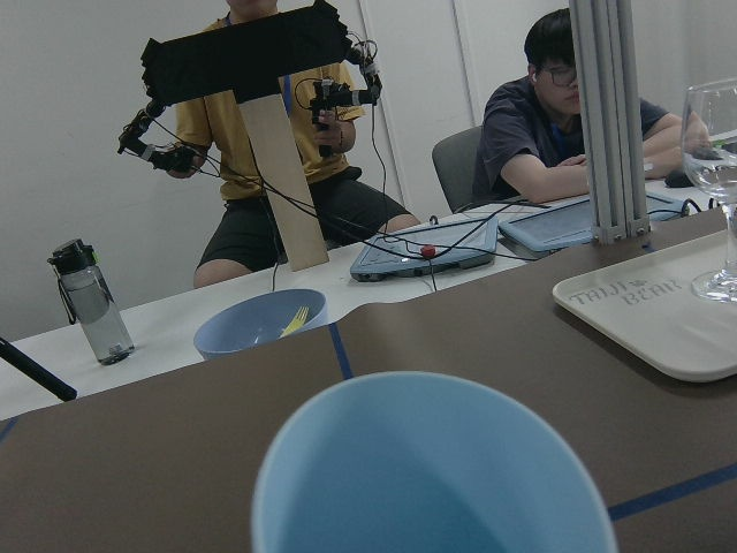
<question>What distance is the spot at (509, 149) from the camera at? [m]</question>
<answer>about 1.378 meters</answer>
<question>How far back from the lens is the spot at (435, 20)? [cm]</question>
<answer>about 241.4 centimeters</answer>
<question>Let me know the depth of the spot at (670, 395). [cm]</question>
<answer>about 40.7 centimeters</answer>
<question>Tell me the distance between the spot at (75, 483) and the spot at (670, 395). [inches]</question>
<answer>about 20.3 inches</answer>
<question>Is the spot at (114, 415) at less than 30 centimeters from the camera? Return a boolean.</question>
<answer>false</answer>
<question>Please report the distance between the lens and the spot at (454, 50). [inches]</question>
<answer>about 97.3 inches</answer>
